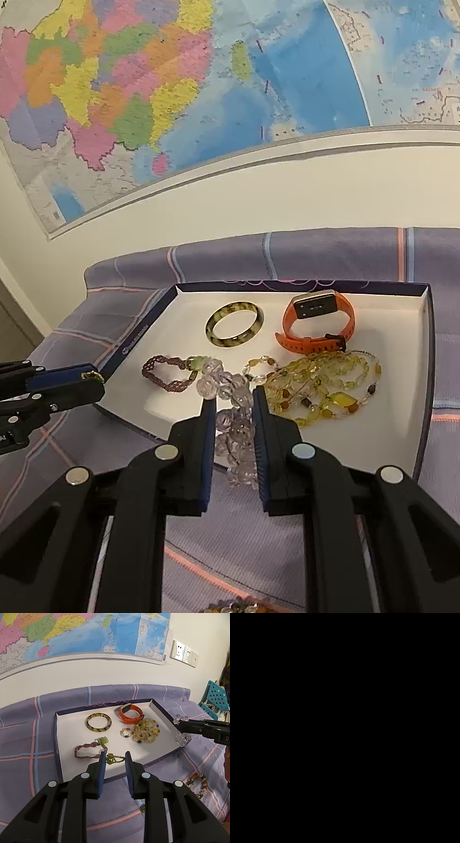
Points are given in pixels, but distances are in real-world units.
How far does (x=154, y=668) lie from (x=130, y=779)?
419mm

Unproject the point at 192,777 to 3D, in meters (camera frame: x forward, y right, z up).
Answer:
(0.180, 0.175, -0.112)

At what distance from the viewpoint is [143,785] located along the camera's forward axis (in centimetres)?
7.1

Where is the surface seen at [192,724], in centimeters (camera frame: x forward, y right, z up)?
(14.0, 12.2, 0.6)

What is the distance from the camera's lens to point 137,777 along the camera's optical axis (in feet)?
0.257

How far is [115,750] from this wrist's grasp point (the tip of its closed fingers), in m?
0.089

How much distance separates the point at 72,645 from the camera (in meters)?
0.213

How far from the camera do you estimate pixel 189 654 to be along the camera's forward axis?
1.140ft

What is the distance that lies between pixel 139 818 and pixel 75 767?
0.472 feet

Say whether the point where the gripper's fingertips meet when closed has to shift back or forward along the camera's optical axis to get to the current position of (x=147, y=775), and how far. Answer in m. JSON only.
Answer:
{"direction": "back", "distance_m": 0.054}

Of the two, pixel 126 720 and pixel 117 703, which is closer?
pixel 126 720

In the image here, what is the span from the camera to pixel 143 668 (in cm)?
34.9

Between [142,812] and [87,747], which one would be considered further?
[87,747]

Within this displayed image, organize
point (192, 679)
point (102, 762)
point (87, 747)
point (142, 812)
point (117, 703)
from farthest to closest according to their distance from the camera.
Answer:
1. point (192, 679)
2. point (117, 703)
3. point (87, 747)
4. point (142, 812)
5. point (102, 762)

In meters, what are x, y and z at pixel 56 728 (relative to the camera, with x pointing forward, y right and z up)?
(0.212, -0.127, -0.001)

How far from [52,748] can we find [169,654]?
0.513 meters

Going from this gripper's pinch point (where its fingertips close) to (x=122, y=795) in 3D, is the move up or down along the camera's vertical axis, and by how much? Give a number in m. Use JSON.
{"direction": "down", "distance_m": 0.080}

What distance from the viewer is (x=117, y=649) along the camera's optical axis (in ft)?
0.870

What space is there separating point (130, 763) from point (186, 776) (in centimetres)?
18.8

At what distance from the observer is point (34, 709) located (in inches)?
10.31

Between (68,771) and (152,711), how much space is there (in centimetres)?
29.5

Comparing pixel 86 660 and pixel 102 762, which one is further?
pixel 86 660

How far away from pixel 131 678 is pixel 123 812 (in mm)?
389

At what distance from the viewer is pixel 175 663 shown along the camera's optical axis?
0.371 metres

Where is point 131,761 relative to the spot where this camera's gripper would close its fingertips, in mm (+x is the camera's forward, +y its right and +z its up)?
(-32, 16, 2)

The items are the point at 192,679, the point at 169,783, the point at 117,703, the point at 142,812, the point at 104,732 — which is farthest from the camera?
the point at 192,679

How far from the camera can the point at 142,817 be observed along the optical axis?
129 mm
